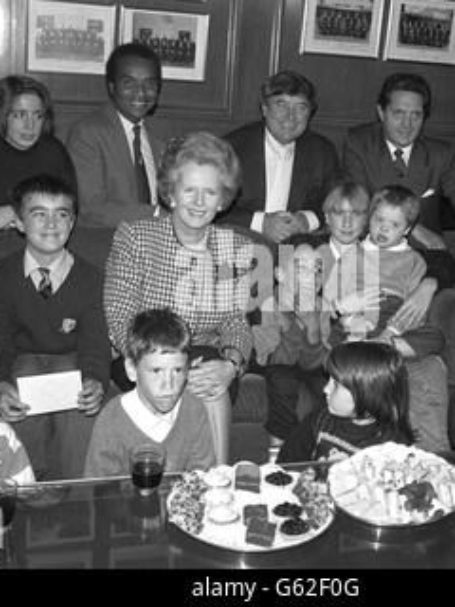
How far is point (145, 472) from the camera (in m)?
2.166
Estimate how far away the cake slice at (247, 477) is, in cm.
218.6
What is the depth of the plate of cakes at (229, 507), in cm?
205.7
